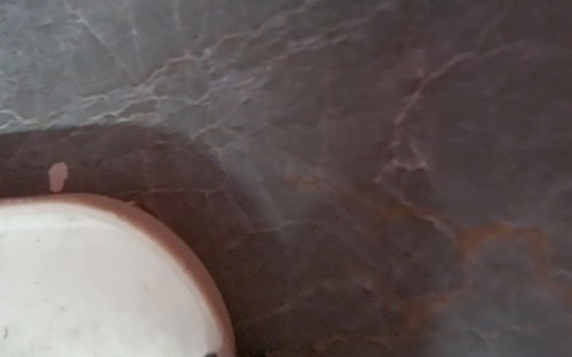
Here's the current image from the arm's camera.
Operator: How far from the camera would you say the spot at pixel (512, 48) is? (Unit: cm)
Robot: 8.3 centimetres
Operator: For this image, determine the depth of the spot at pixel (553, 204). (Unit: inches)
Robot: 3.5 inches
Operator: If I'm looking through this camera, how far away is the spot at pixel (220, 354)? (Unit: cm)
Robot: 9.5 centimetres
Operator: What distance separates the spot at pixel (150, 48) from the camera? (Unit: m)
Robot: 0.088 metres
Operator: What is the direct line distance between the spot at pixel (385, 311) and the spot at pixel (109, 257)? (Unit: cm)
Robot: 6.3 centimetres
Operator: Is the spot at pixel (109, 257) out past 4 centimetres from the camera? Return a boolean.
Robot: true
